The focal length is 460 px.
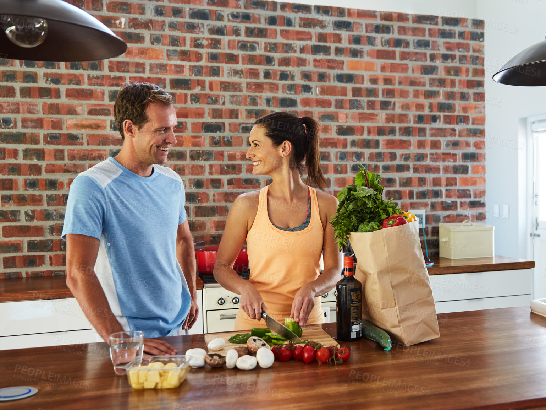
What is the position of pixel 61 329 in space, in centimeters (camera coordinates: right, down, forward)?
(-113, 66, 247)

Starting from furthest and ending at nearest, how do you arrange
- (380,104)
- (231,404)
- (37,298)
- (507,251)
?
(507,251) > (380,104) > (37,298) > (231,404)

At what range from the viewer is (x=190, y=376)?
48.0 inches

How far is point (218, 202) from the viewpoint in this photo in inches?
125

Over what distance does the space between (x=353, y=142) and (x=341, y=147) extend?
101 millimetres

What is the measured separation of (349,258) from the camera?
1.43 m

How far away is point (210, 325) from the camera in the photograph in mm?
2625

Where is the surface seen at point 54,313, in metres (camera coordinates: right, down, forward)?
(-1.17, 0.58, 2.46)

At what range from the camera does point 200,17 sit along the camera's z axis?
3.11 meters

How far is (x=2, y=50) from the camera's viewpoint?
1.22m

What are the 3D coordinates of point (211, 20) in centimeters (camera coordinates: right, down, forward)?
(-42, -124, 313)

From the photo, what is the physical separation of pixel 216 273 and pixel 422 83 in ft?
8.07

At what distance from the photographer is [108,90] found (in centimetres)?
297

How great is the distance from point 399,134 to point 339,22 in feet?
3.05

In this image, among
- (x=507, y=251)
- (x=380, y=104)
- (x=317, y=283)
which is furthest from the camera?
(x=507, y=251)

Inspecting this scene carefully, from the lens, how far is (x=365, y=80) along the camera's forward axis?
11.3ft

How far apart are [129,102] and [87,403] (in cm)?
114

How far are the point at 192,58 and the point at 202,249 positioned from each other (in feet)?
4.19

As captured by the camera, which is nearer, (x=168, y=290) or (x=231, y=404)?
(x=231, y=404)

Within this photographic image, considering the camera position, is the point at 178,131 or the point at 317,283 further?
the point at 178,131

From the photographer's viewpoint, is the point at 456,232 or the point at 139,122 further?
the point at 456,232

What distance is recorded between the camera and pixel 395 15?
137 inches

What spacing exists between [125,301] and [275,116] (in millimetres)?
973
